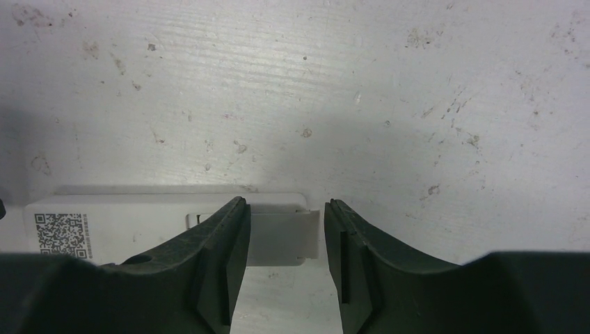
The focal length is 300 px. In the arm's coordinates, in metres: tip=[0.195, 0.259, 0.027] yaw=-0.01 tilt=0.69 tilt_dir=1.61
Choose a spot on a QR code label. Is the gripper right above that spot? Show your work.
QR code label: pixel (62, 227)
Spot straight below the gripper: (288, 195)
Error right in the image ≈ -0.118 m
Error up in the image ≈ -0.015 m
Image right, in the arm's axes = (cos(yaw), sin(yaw)) = (cos(-0.01), sin(-0.01)) = (1.000, -0.010)
Image up, in the arm's axes = (-sin(yaw), cos(yaw)) = (0.010, 1.000)
Move = error right × image right + error up × image up = -0.118 × (1.000, -0.010) + (-0.015) × (0.010, 1.000) = (-0.118, -0.014) m
New position = tip + move = (0.195, 0.259) + (-0.118, -0.014) = (0.077, 0.245) m
Length of the move = √((-0.118)² + (-0.014)²) = 0.119 m
Lined up (within 0.02 m)? 0.119 ≥ 0.02, so no
